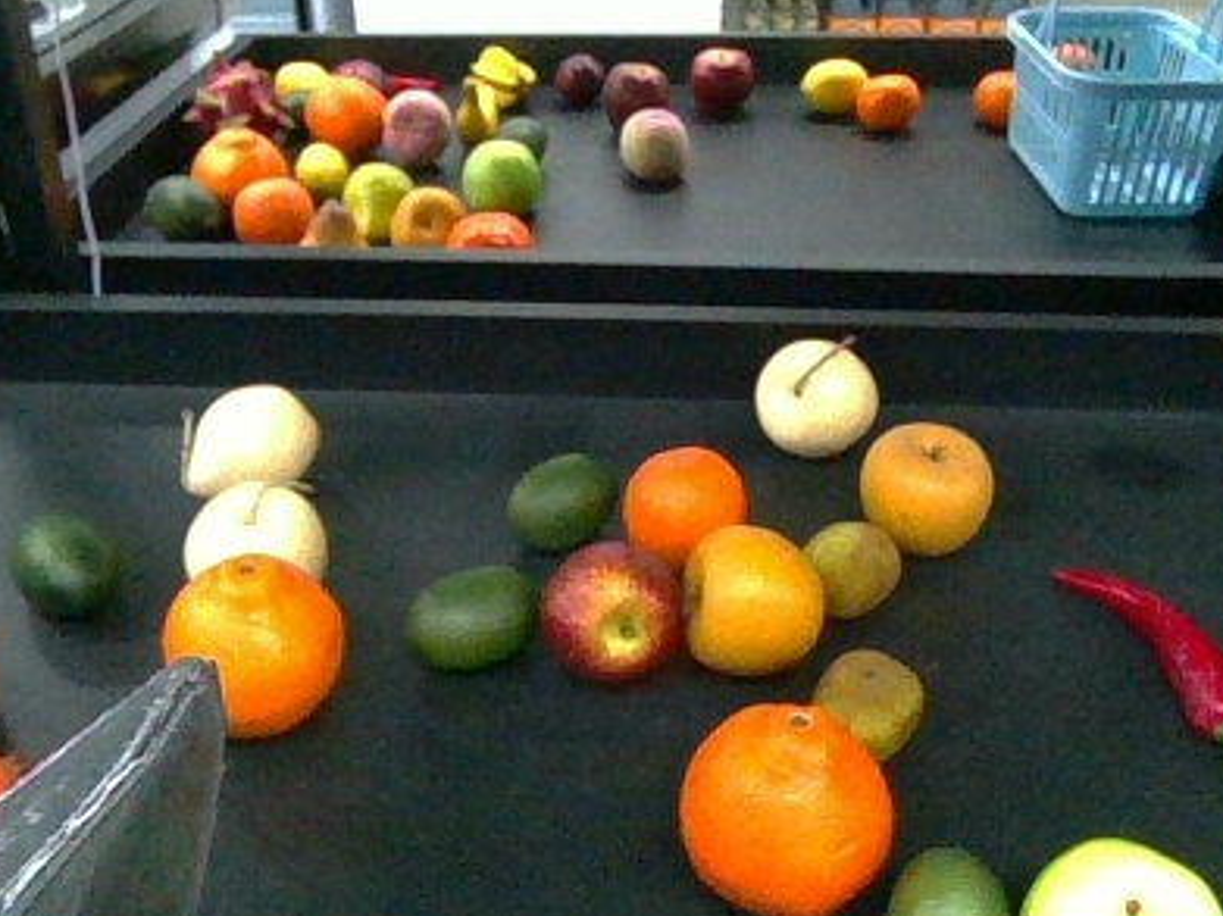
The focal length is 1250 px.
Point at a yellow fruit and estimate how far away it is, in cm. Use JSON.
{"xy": [830, 85], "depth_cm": 158.2}
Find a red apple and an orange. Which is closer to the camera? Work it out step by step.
Red apple: at (611, 611), depth ≈ 68.0 cm
Orange: at (789, 808), depth ≈ 54.5 cm
Compare the depths: 54.5 < 68.0
Answer: orange
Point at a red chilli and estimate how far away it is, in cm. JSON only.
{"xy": [1158, 642], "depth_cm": 71.5}
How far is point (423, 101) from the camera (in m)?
1.420
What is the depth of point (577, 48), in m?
1.694
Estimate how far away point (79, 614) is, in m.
0.745
